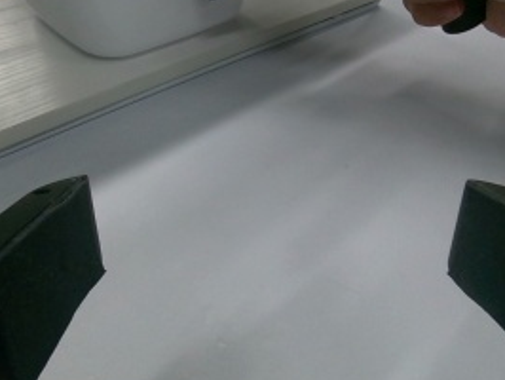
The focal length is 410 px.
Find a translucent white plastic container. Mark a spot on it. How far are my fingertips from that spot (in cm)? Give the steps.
Where the fingertips would meet: at (283, 214), depth ≈ 11.2 cm
Translucent white plastic container: at (120, 16), depth ≈ 21.5 cm
Forward = object depth - fingertip depth = 21.5 - 11.2 = 10.3 cm
Right of the fingertips ≈ -7.6 cm
Down from the fingertips ≈ -10.2 cm
Distance = √(forward² + right² + down²) = √(10.3² + (-7.6)² + (-10.2)²) = 16.4 cm
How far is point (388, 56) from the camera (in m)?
0.294
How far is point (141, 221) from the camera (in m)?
0.179
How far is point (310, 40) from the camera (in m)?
0.298
